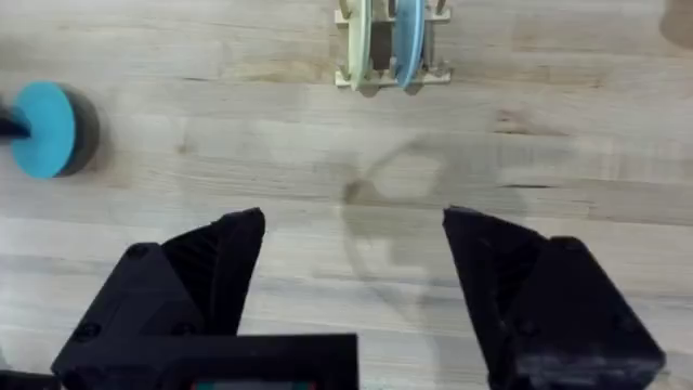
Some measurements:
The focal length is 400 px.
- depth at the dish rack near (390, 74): 17 inches
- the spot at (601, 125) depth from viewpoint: 17 inches
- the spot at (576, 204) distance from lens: 17 inches
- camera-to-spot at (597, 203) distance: 17 inches
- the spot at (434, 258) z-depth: 18 inches
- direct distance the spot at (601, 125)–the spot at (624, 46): 3 inches
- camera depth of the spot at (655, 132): 17 inches
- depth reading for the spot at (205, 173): 19 inches
